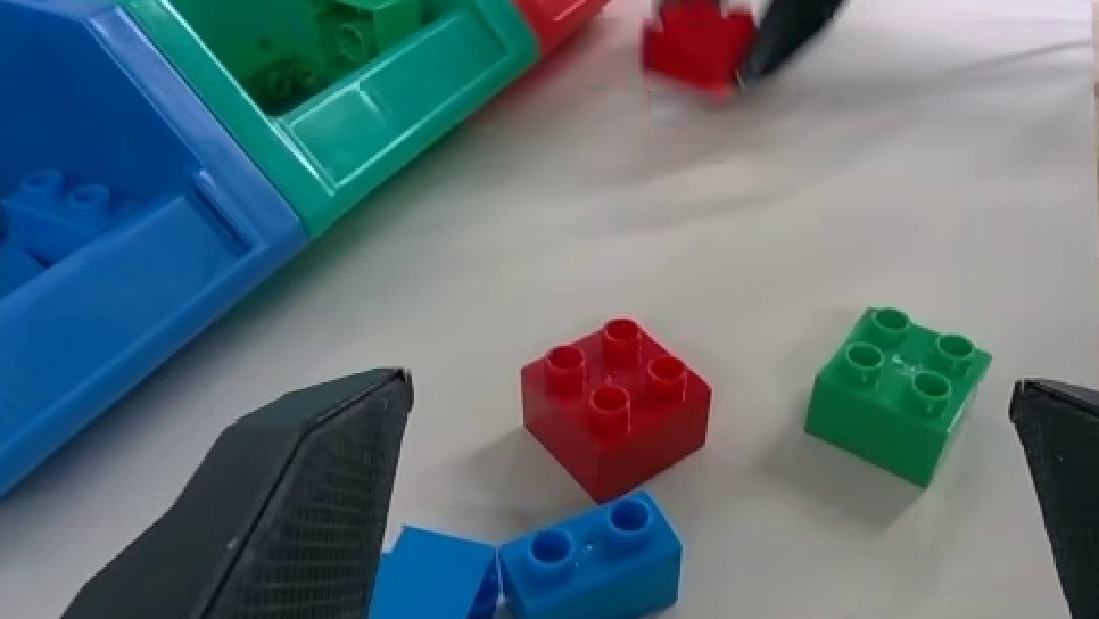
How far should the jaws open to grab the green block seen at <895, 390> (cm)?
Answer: 3.2 cm
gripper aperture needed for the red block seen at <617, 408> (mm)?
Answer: 38 mm
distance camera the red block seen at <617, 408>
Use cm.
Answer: 20.2 cm
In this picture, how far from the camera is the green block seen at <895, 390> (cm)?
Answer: 21.0 cm
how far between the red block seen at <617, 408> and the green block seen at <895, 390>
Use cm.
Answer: 6.5 cm
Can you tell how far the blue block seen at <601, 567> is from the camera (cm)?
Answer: 17.0 cm
